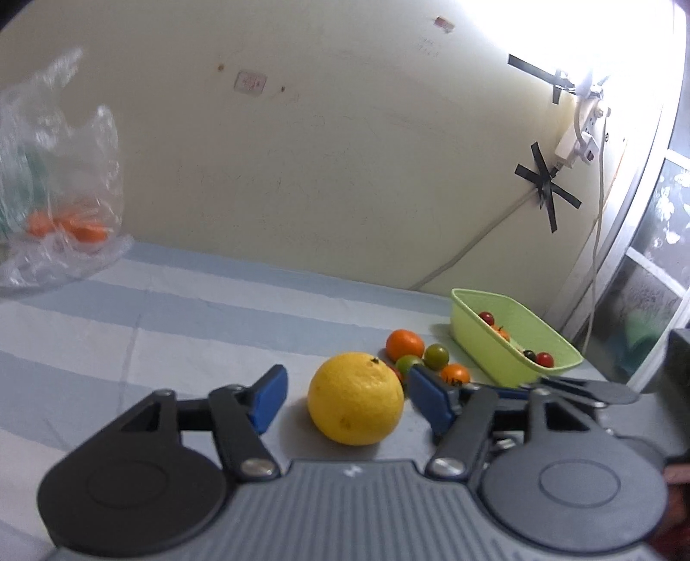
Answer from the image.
Query: Which object has the greater depth, the spot at column 439, row 228 or the green tomato at column 437, row 356? Reply in plain English.
Result: Looks like the spot at column 439, row 228.
Query: Which object has the greater depth, the blue-and-white striped cloth at column 173, row 319 or the orange mandarin at column 404, row 344? Reply in plain English.
Result: Looks like the orange mandarin.
Query: Which object has the greater depth, the spot at column 176, row 152 or the spot at column 207, row 240? Reply in plain English.
Result: Looks like the spot at column 207, row 240.
Query: Which object has the greater depth, the spot at column 216, row 72 or the spot at column 608, row 309? Reply in plain English.
Result: Looks like the spot at column 608, row 309.
Query: Which object has the greater depth, the spot at column 192, row 378 or the spot at column 601, row 225? Reply in plain English.
Result: Looks like the spot at column 601, row 225.
Query: how far apart the green tomato at column 437, row 356 and the orange mandarin at column 404, row 344
Reply in plain English.
Result: About 4.0 centimeters.
